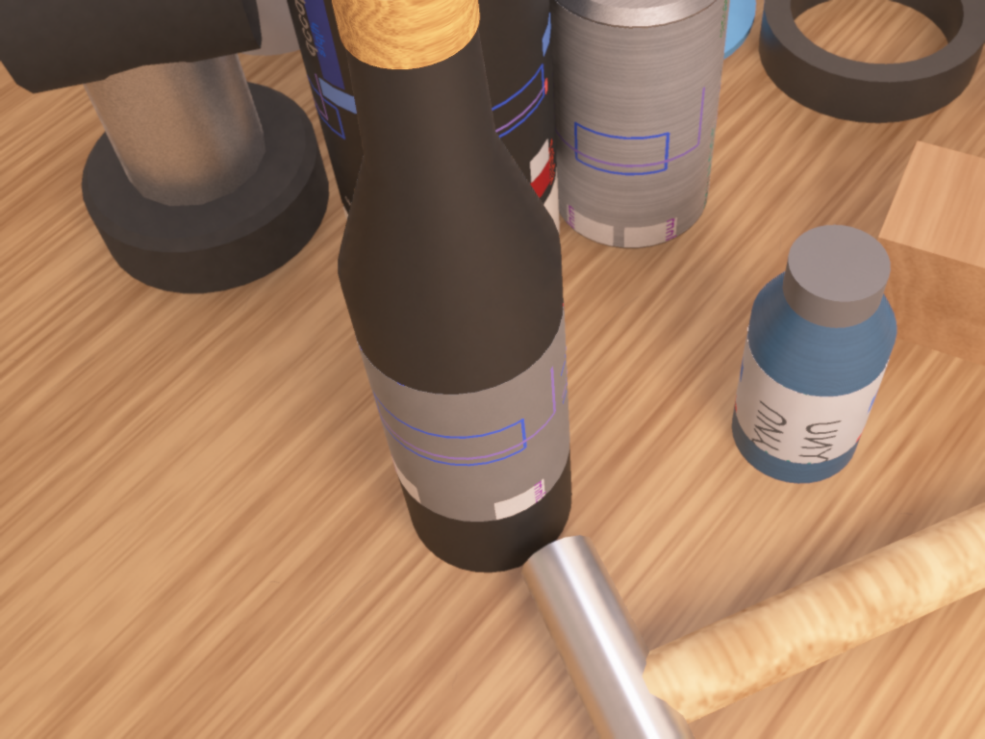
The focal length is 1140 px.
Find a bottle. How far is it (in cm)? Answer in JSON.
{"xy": [454, 290], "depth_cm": 27.8}
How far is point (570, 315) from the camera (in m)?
0.462
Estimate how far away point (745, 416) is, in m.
0.401
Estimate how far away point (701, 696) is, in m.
0.349
